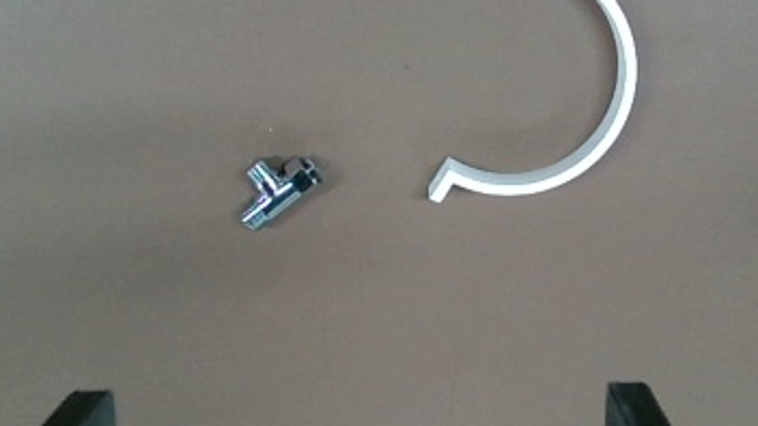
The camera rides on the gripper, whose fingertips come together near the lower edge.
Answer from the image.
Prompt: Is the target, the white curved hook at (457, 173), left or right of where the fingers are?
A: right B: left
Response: A: right

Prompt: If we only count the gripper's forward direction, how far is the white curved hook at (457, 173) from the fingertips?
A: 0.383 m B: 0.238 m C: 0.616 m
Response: A: 0.383 m

